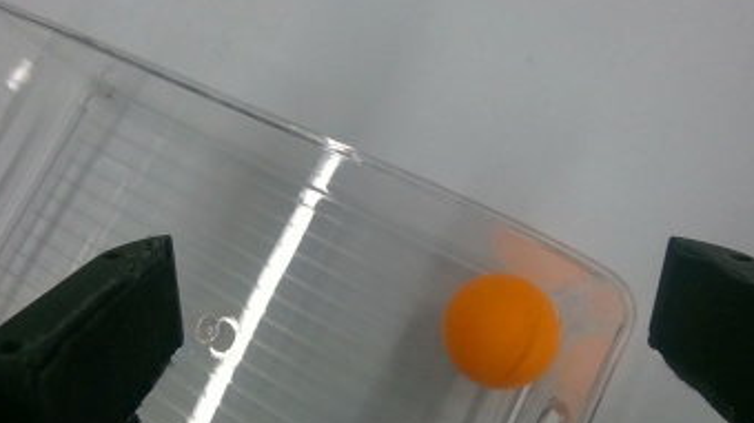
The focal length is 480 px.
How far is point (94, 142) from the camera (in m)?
0.24
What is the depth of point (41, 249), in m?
0.24
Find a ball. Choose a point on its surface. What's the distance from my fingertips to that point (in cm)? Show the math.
Where the fingertips would meet: at (413, 253), depth ≈ 11.4 cm
Ball: at (502, 328), depth ≈ 15.7 cm
Forward = object depth − fingertip depth = 15.7 − 11.4 = 4.3 cm
Right of the fingertips ≈ 3.3 cm
Down from the fingertips ≈ 2.8 cm
Distance = √(forward² + right² + down²) = √(4.3² + 3.3² + 2.8²) = 6.1 cm
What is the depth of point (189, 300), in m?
0.22
